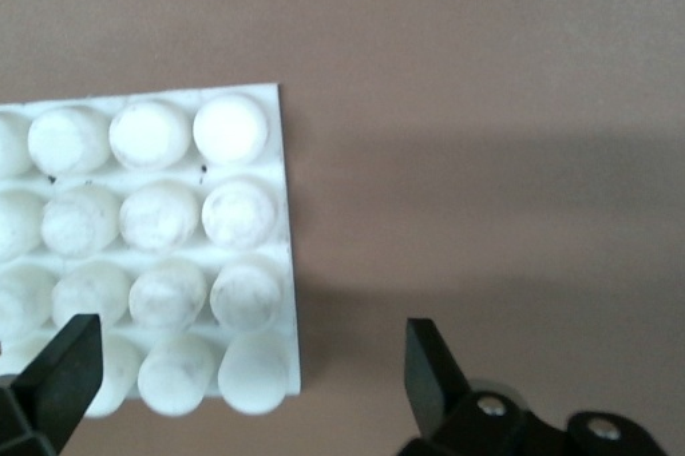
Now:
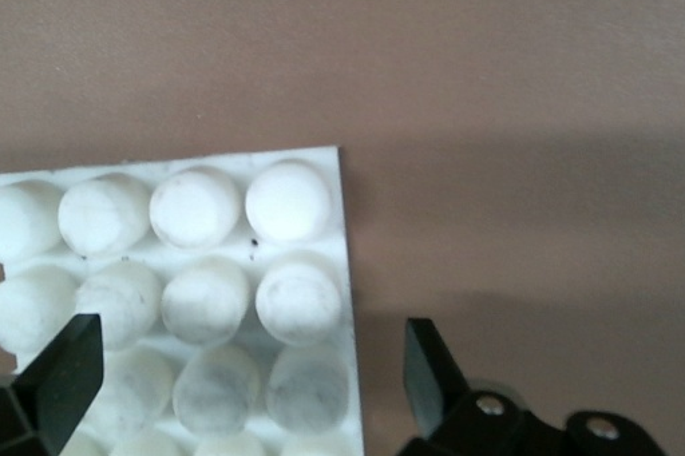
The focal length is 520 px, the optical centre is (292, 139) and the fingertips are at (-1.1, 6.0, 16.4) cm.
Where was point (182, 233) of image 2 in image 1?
[137, 152]
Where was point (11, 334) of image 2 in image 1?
out of view
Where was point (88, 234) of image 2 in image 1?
[55, 154]
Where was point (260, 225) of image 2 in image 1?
[205, 146]
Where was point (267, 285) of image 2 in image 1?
[211, 200]
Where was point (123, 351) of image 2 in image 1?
[86, 259]
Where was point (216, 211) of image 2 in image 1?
[168, 136]
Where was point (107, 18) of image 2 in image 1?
out of view
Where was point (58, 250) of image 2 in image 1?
[28, 175]
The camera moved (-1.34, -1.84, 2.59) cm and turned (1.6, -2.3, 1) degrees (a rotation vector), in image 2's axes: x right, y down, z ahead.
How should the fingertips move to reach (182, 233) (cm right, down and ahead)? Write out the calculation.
Same point in image 1: (137, 152)
Lens distortion: small
Corrected for the turn = (137, 152) rotated by (-1.6, 2.3, -1) degrees = (160, 169)
Disparity in y = 169 - 233 = -64 px
Pixels from centre = 169 - 139 = 30 px
Depth = (focal length * move down - pixels from centre * move ahead) / disparity = (520 * (-1.84) - 30 * 2.59) / (-64) = (-956.8 - 77.7) / (-64) = -1034.5 / (-64) = 16.2 cm
Right of the camera = (x - centre x) * depth / focal length = (182 - 292) * 16.2 / 520 = -3.4 cm
Down from the camera = (y - centre y) * depth / focal length = (233 - 139) * 16.2 / 520 = 2.9 cm
Offset = (right, down, depth) - fingertips = (-3.4, 2.9, 16.2) - (-1.1, 6.0, 16.4) = (-2.3, -3.1, -0.2) cm
Between the fingers? no
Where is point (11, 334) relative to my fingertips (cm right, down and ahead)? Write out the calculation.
Same point in image 1: out of view, so can't triangulate
Depth by eye ≈ 17.2 cm
Right of the camera = (x - centre x) * depth / focal length = (11 - 292) * 17.2 / 520 = -9.3 cm
Down from the camera = (y - centre y) * depth / focal length = (334 - 139) * 17.2 / 520 = 6.5 cm
Offset = (right, down, depth) - fingertips = (-9.3, 6.5, 17.2) - (-1.1, 6.0, 16.4) = (-8.2, 0.5, 0.8) cm
Between the fingers? no
